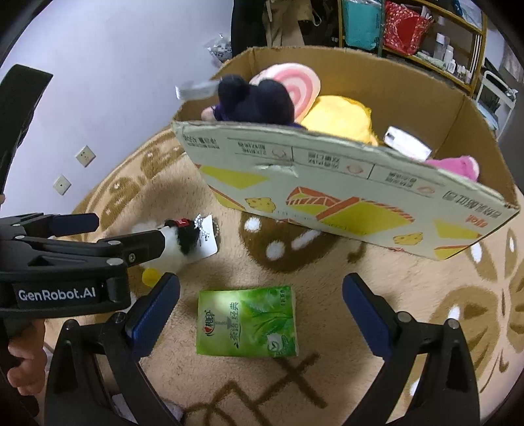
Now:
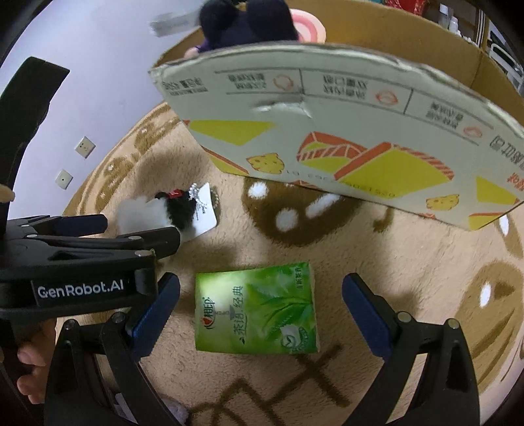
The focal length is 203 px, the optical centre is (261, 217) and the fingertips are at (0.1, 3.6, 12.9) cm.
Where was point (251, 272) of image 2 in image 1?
[244, 292]
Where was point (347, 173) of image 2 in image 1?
[326, 216]
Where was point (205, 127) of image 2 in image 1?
[213, 172]
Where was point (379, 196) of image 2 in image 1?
[353, 233]
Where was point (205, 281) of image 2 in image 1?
[206, 298]
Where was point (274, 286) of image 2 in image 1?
[263, 303]
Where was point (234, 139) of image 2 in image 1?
[236, 184]
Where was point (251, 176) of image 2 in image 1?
[247, 211]
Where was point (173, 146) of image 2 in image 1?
[179, 176]
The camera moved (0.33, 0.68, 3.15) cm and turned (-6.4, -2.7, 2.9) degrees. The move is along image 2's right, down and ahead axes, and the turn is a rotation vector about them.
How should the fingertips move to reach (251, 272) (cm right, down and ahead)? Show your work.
Match in image 1: (244, 292)
Lens distortion: small
Without the rotation = (244, 292) rotated by (6.4, 2.7, -2.9) degrees = (257, 268)
Disparity in x = 257 - 251 = 6 px, too small to triangulate
Estimated depth ~ 11.4 cm
Right of the camera = (x - centre x) * depth / focal length = (251 - 261) * 11.4 / 203 = -0.6 cm
Down from the camera = (y - centre y) * depth / focal length = (272 - 217) * 11.4 / 203 = 3.1 cm
Offset = (right, down, depth) - fingertips = (-0.6, 3.1, 11.4) - (0.1, 3.6, 12.9) = (-0.7, -0.5, -1.5) cm
Between the fingers? yes
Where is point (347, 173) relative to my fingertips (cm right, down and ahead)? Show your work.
Match in image 1: (326, 216)
Lens distortion: too large to triangulate
Estimated depth ~ 11.2 cm
Right of the camera ~ 5.2 cm
Down from the camera ~ -2.7 cm
Offset = (right, down, depth) - fingertips = (5.2, -2.7, 11.2) - (0.1, 3.6, 12.9) = (5.1, -6.3, -1.7) cm
Between the fingers? no
